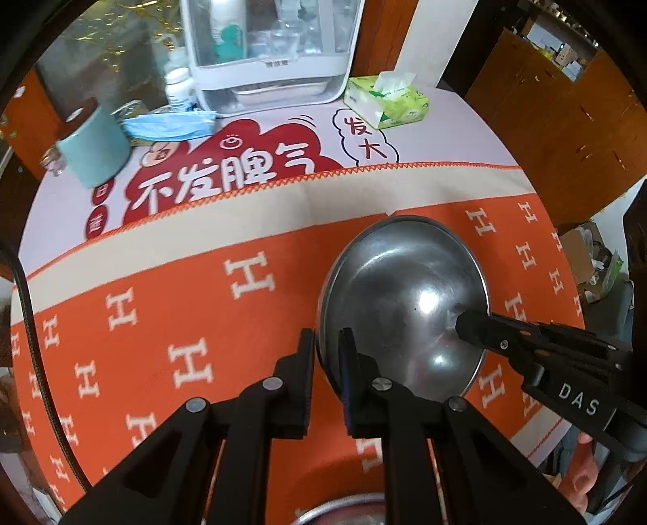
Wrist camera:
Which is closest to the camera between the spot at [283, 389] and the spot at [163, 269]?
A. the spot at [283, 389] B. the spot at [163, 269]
A
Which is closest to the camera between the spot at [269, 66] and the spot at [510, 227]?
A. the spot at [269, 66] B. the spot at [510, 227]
A
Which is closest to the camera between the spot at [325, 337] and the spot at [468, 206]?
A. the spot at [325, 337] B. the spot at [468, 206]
A
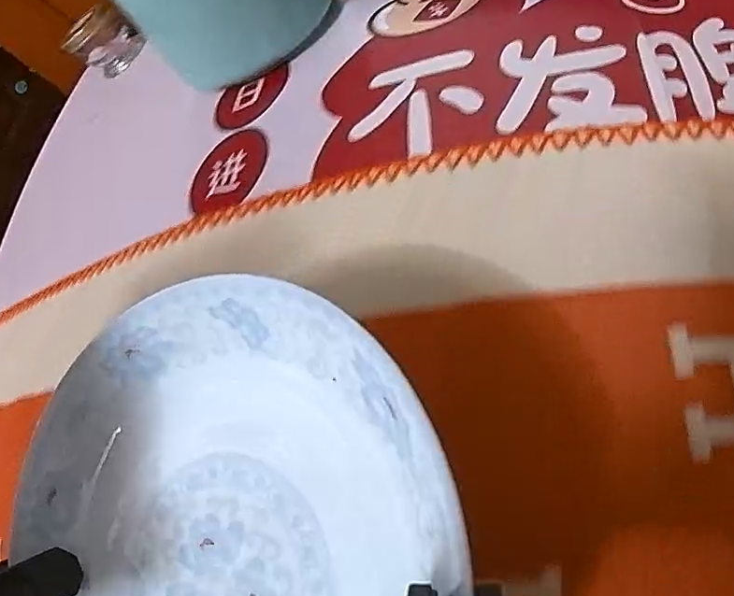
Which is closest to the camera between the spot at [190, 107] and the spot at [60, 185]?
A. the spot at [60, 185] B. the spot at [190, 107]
B
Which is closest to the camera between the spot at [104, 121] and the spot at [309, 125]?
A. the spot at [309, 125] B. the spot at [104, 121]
A
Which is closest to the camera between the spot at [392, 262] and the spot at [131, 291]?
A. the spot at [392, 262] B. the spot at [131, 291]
A
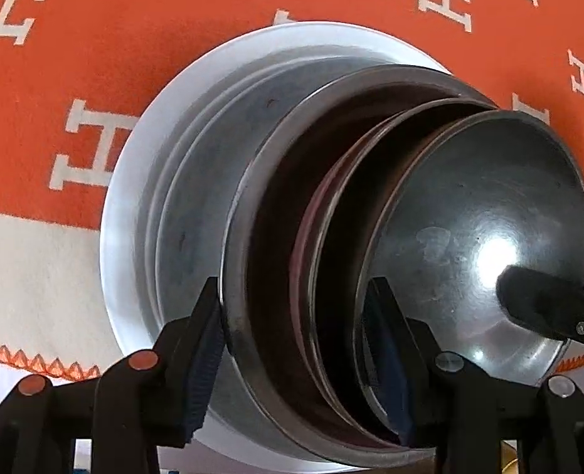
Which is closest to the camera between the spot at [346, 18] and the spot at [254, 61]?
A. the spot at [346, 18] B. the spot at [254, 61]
B
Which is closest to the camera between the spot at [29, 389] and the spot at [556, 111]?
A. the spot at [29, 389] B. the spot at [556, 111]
A
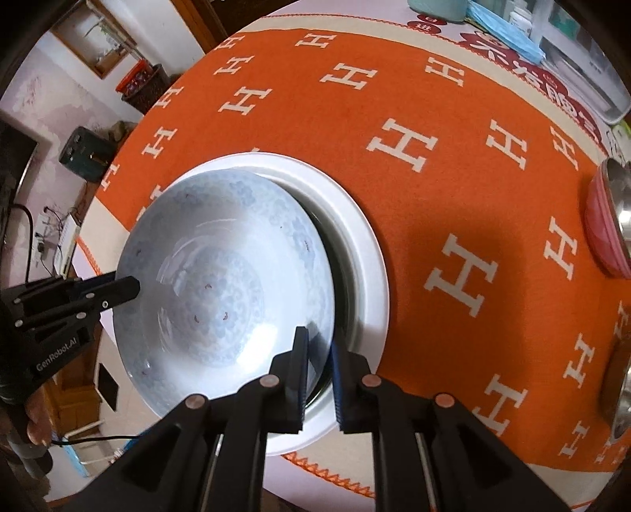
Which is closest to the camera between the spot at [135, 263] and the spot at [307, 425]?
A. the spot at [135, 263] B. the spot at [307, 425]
B
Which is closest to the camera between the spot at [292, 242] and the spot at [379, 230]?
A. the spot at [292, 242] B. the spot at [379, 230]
A
